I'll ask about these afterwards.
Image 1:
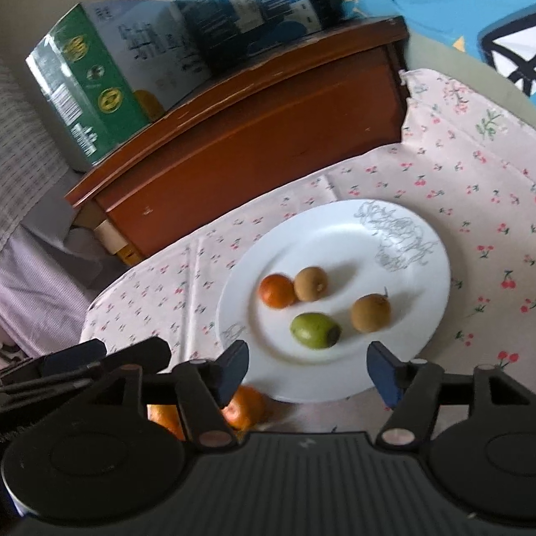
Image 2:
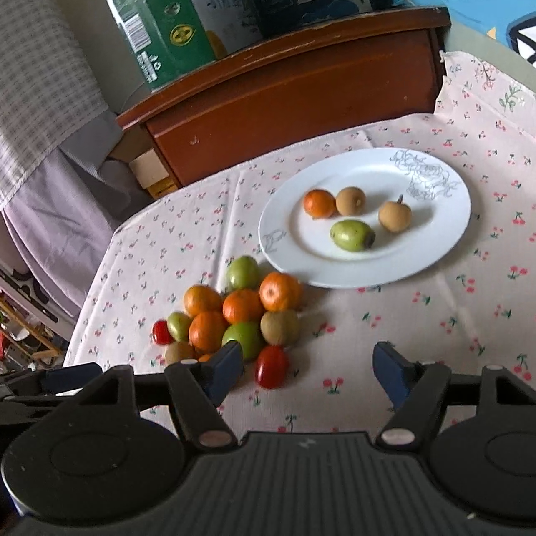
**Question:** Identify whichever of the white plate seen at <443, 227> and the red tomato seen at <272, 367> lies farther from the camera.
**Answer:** The white plate.

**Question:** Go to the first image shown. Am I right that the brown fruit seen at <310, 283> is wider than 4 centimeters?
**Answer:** No.

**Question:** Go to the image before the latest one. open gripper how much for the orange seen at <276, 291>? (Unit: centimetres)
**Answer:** 3.2 centimeters.

